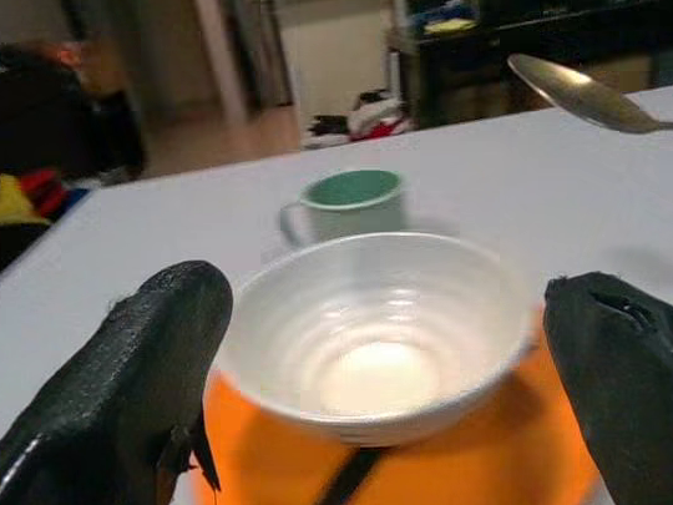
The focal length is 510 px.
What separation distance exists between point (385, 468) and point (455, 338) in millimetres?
77

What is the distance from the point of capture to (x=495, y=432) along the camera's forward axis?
0.248m

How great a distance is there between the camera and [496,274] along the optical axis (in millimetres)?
270

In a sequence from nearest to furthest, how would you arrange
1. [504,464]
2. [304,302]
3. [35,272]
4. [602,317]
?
[602,317] → [504,464] → [304,302] → [35,272]

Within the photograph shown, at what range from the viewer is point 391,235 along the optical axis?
32.3 centimetres

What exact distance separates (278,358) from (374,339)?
0.189ft

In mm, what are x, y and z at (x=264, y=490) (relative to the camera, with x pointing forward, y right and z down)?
(237, -33, 111)

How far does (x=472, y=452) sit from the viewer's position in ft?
0.791

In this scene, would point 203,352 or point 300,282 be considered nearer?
point 203,352

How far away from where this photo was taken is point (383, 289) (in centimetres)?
31.5

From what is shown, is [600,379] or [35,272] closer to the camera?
[600,379]

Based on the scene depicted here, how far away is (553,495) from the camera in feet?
0.683

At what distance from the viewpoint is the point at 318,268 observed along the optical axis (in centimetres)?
31.7

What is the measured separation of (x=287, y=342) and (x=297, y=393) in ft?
0.105

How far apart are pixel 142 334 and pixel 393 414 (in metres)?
0.147

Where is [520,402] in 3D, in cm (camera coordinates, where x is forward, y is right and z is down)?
(25.8, 9.4, 7.7)

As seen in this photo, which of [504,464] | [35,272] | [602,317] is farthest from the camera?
[35,272]

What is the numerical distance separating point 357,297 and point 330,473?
4.22 inches

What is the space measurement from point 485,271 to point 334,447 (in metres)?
0.122

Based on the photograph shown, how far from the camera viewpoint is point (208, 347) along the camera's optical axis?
0.091 metres

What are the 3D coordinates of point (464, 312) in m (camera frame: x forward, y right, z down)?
(0.278, 0.070, 0.033)

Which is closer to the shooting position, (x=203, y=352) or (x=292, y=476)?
(x=203, y=352)

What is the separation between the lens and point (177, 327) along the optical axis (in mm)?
77
